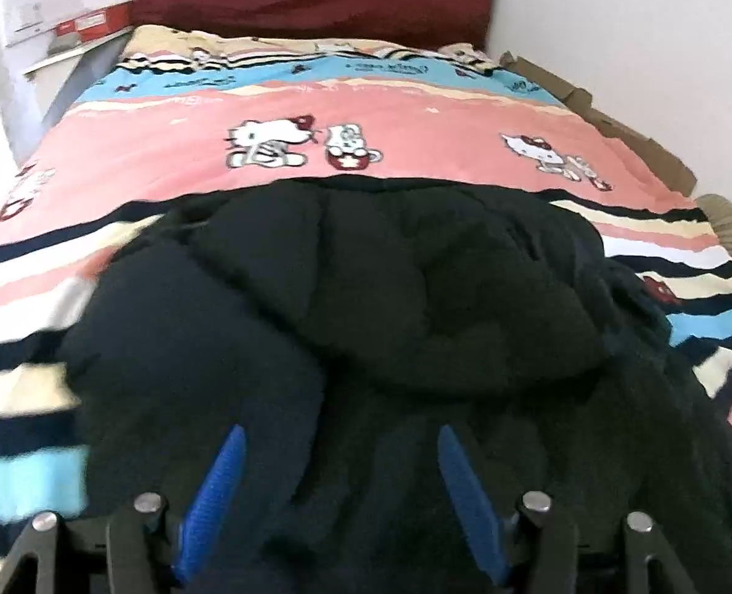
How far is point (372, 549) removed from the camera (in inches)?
5.57

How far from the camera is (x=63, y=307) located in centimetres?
27.4

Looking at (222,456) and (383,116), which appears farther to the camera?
(383,116)

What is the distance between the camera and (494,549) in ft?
0.200

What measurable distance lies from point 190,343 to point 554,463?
0.673 ft

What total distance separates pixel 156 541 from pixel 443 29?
177.4 cm

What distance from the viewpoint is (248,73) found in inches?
34.76

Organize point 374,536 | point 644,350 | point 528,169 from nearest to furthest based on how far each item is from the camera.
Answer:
point 374,536 < point 644,350 < point 528,169

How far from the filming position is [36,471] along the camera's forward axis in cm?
17.1

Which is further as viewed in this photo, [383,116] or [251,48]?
[251,48]

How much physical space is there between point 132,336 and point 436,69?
4.004 feet

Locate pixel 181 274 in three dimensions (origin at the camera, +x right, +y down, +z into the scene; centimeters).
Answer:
(-11.3, -1.5, 21.3)

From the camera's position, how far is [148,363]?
0.182 metres

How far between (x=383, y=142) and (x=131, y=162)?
0.414 m

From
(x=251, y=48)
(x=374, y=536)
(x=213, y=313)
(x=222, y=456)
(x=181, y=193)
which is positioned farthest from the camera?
(x=251, y=48)

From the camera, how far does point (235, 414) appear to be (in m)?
0.175

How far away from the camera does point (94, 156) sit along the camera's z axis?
500mm

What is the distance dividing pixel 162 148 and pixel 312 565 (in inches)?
23.60

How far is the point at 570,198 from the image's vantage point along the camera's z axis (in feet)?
1.899

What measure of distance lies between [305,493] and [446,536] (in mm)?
69

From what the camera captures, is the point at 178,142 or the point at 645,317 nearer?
the point at 645,317

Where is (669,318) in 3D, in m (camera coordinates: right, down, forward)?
(0.396, 0.017, 0.375)

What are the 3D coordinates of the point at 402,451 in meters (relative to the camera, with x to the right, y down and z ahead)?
(0.018, 0.073, 0.169)
